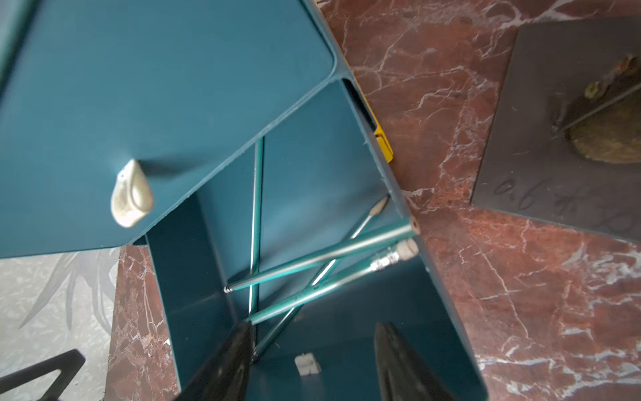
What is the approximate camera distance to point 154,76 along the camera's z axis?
0.226 ft

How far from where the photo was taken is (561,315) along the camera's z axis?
0.166m

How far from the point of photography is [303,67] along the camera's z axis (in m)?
0.085

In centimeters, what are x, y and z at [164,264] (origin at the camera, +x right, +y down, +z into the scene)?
(-11.8, 4.6, 17.9)

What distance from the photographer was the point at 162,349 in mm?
388

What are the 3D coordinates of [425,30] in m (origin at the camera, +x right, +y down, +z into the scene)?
(0.110, -0.157, 0.220)

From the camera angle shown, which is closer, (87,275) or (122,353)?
(122,353)

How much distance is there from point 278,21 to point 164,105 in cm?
4.7

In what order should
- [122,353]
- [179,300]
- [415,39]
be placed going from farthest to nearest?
[122,353]
[415,39]
[179,300]

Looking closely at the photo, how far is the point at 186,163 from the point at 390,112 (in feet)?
0.654

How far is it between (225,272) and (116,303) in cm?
44.1

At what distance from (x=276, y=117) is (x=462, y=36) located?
212 millimetres

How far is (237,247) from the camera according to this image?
206 millimetres

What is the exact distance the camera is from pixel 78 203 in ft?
0.349

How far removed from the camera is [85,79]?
0.063 m

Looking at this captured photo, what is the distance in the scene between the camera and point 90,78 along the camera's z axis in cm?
6.3

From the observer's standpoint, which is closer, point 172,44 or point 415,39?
point 172,44

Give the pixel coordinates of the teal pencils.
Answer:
[322, 257]
